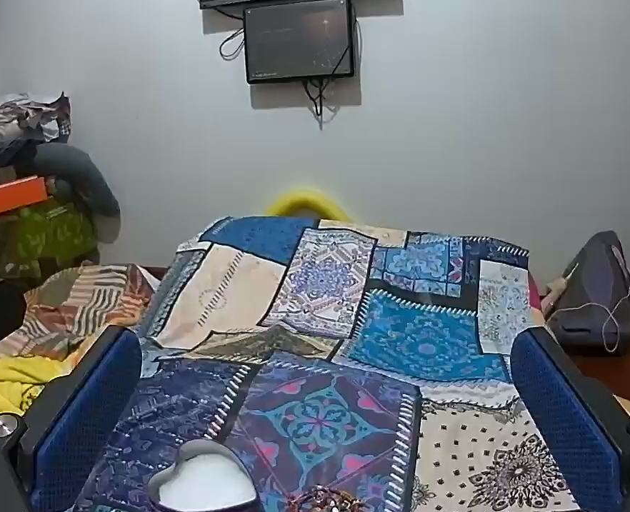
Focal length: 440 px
Query: Tell me which of point <492, 400> and point <46, 94> is more distant from the lens.
Result: Point <46, 94>.
Query: Point <492, 400> to point <98, 374>, how far?
Result: 0.5 meters.
Query: From where this photo was taken, how far away is point <120, 30>?
Result: 1.6 meters.
Query: How far away from the viewer does point <427, 307> sit?
Result: 0.8 meters.
Query: What depth would a depth sensor at the camera report for point <98, 374>?
Result: 0.1 meters.
